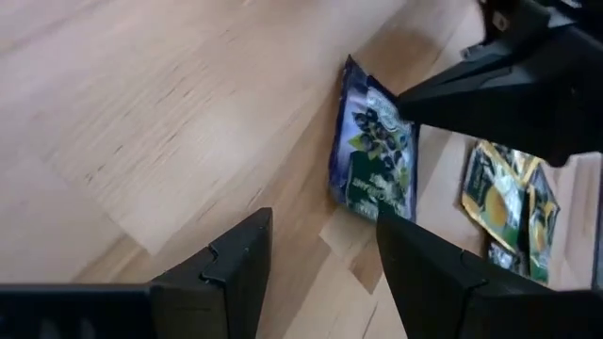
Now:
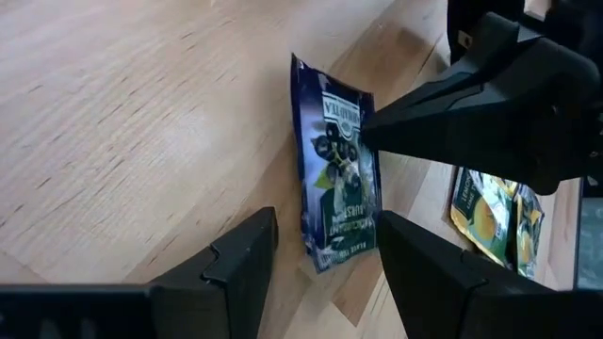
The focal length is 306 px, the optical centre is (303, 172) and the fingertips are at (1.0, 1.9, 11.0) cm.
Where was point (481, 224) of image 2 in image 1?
[493, 211]
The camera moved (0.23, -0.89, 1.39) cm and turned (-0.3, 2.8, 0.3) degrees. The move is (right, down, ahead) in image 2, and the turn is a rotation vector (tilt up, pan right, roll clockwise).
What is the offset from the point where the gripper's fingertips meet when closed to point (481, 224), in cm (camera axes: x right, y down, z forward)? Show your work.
Same point in image 1: (493, 211)
Lens distortion: small
Without the rotation = (493, 211) rotated by (0.3, -2.8, -0.3) degrees = (473, 207)
Disparity in y = 207 − 224 = -17 px
Pixels from centre = 207 − 172 = 35 px
Depth = (focal length × move down − pixels from centre × move ahead) ÷ disparity = (306 × (-0.89) − 35 × 1.39) ÷ (-17) = (-272.34 − 48.65) ÷ (-17) = -320.99 ÷ (-17) = 18.9 cm
Right of the camera = (x − centre x) × depth ÷ focal length = (481 − 303) × 18.9 ÷ 306 = 11.0 cm
Down from the camera = (y − centre y) × depth ÷ focal length = (224 − 172) × 18.9 ÷ 306 = 3.2 cm
From the fingertips = (right, down, depth) − fingertips = (11.0, 3.2, 18.9) − (1.0, 1.9, 11.0) = (10.0, 1.3, 7.9) cm
Would closing now pinch that exact spot? no
